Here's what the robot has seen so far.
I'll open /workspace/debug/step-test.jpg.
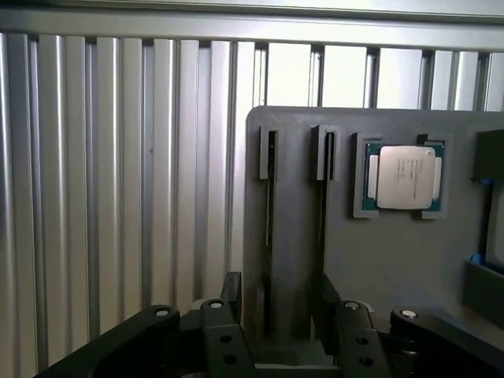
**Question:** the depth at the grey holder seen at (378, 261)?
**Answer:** 8.8 inches

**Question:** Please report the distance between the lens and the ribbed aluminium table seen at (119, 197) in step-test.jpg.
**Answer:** 9.0 inches

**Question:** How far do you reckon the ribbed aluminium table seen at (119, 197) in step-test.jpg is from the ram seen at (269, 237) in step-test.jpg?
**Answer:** 4.5 inches

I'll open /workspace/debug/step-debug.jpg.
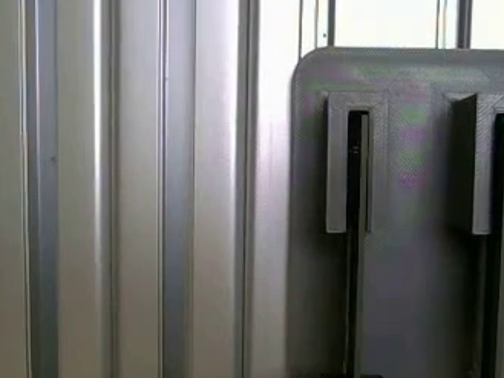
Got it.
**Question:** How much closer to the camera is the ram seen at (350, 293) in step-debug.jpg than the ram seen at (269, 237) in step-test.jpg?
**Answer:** 2.3 inches

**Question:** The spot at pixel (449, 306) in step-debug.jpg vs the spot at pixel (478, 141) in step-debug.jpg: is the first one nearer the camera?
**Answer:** no

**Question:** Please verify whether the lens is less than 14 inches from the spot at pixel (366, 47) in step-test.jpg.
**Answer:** yes

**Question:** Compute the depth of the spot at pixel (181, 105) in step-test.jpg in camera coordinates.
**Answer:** 8.8 inches

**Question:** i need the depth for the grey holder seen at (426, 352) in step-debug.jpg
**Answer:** 6.6 inches

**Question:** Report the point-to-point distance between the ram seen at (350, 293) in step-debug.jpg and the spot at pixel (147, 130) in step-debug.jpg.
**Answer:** 3.0 inches

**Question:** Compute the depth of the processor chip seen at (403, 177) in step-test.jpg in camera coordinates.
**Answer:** 8.0 inches

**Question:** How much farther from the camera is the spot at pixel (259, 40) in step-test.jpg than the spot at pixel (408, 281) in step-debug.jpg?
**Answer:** 2.0 inches

